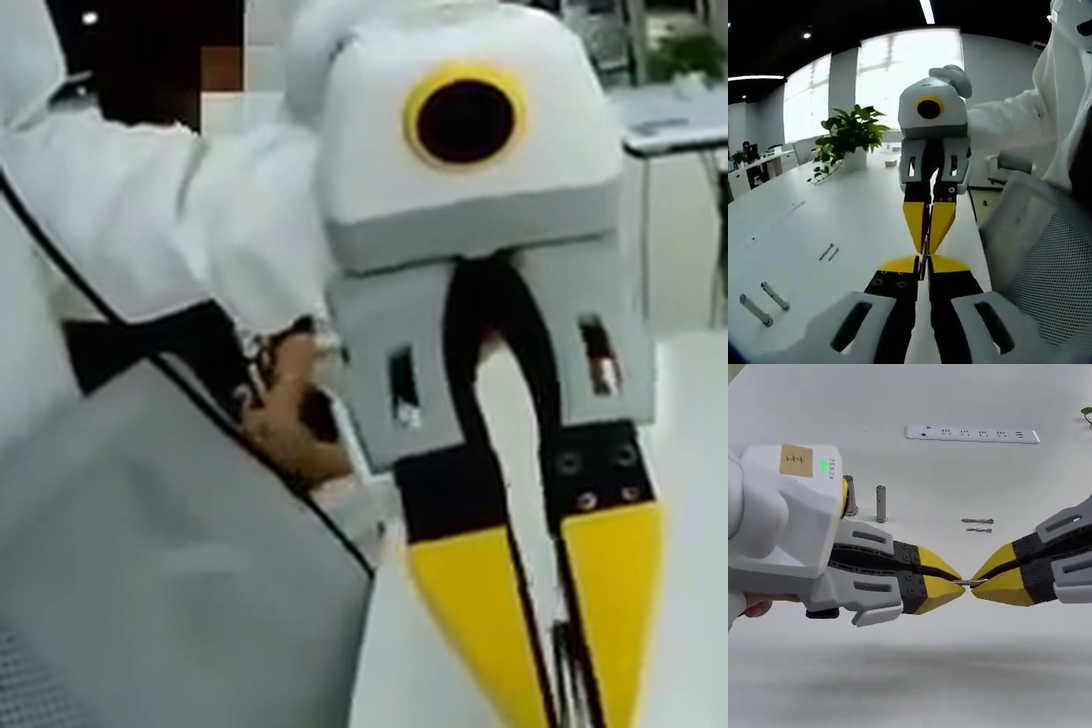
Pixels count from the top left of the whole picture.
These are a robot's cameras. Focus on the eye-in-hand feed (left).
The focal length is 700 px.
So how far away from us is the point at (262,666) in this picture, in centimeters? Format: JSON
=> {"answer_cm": 29}
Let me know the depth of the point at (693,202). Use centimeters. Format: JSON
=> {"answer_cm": 99}
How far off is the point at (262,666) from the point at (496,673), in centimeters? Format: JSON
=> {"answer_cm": 20}
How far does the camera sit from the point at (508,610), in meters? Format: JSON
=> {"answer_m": 0.12}
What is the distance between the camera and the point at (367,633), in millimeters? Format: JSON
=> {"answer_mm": 326}
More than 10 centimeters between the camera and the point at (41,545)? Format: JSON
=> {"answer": true}
